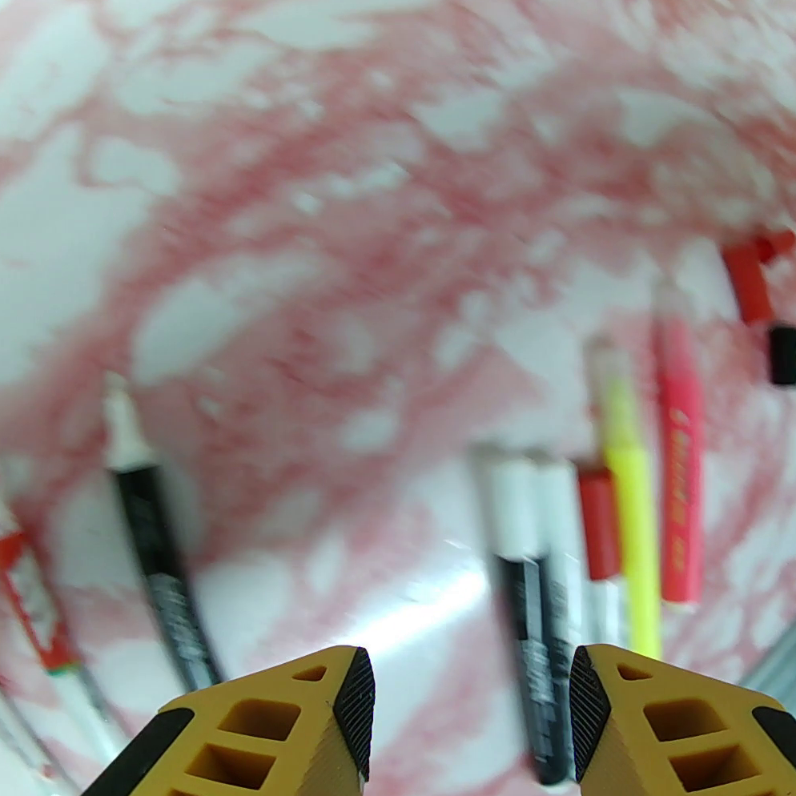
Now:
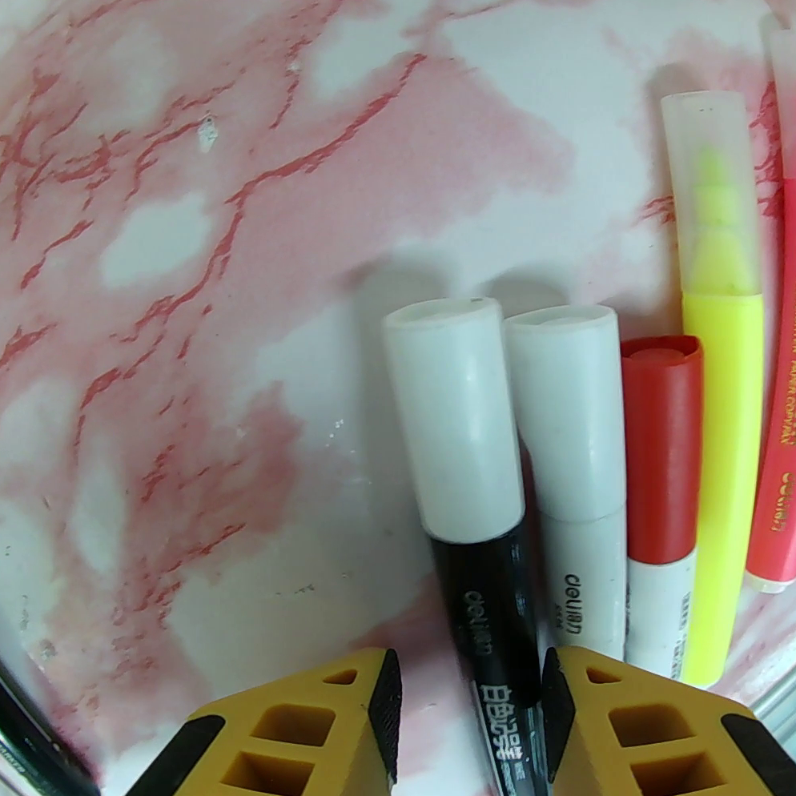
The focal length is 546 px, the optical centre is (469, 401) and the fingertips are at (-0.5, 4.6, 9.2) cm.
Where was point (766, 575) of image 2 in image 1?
[675, 600]
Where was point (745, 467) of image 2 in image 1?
[646, 533]
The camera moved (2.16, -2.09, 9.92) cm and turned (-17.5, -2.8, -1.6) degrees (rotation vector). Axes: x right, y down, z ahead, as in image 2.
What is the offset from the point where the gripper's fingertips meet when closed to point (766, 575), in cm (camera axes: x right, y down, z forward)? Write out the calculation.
Match in image 1: (675, 600)
Lens distortion: small
Corrected for the turn = (675, 600) rotated by (17.5, 2.8, 1.6) degrees = (689, 433)
Disparity in y = 433 - 575 = -142 px
Pixels from centre = 433 - 401 = 32 px
Depth = (focal length * move down - pixels from centre * move ahead) / disparity = (546 * (-2.09) - 32 * 9.92) / (-142) = (-1141.14 - 317.44) / (-142) = -1458.58 / (-142) = 10.3 cm
Right of the camera: about 6.7 cm
Down from the camera: about 3.9 cm
From the fingertips = (right, down, depth) - fingertips = (6.7, 3.9, 10.3) - (-0.5, 4.6, 9.2) = (7.2, -0.7, 1.1) cm
Between the fingers? no
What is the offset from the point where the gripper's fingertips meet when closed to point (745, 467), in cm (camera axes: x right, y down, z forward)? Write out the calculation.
Match in image 1: (646, 533)
Lens distortion: too large to triangulate
Estimated depth: about 9.1 cm
Right of the camera: about 5.2 cm
Down from the camera: about 1.2 cm
From the fingertips = (right, down, depth) - fingertips = (5.2, 1.2, 9.1) - (-0.5, 4.6, 9.2) = (5.7, -3.4, -0.1) cm
Between the fingers? no
